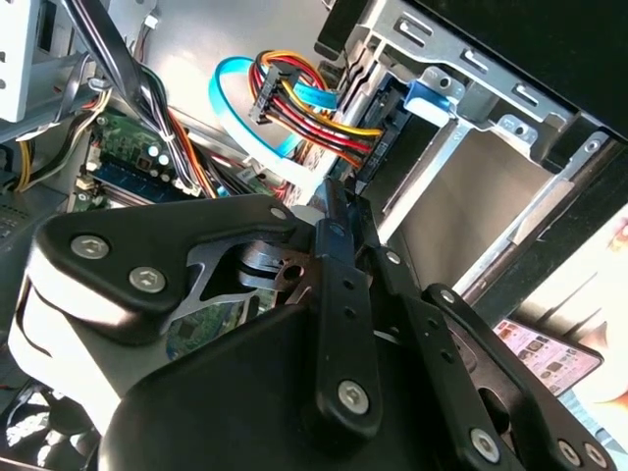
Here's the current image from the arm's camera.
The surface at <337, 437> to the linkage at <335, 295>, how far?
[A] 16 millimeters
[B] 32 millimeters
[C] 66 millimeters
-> B
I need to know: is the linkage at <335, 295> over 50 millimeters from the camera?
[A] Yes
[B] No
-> A
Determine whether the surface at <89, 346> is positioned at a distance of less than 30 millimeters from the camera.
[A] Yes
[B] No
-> B
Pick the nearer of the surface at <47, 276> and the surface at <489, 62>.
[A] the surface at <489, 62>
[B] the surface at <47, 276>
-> B
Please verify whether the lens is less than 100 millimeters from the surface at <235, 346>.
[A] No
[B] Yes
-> B
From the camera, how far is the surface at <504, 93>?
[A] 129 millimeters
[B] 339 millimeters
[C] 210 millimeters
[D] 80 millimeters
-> A
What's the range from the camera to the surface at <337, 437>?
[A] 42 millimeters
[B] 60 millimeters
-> B
